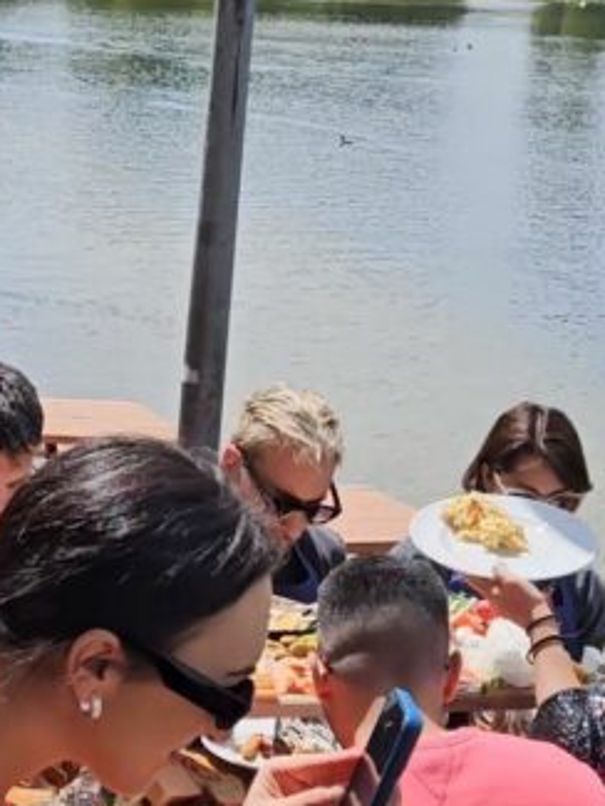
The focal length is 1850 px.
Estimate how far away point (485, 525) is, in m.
4.39
